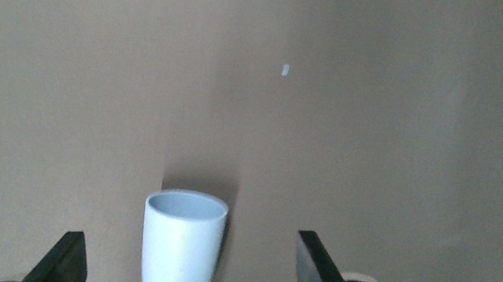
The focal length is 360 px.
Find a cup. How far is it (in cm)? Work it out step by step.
Position in the image: (182, 256)
Edge pixels: (141, 253), (218, 261)
Size in pixels = √((218 - 141)² + (261 - 253)²) = 77 px
True size ≈ 7.4 cm
Depth = focal length × true size / size in pixels = 360 × 7.4 / 77 = 34.6 cm
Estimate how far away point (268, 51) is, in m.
0.39
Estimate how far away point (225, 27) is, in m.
0.38
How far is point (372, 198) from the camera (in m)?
0.39
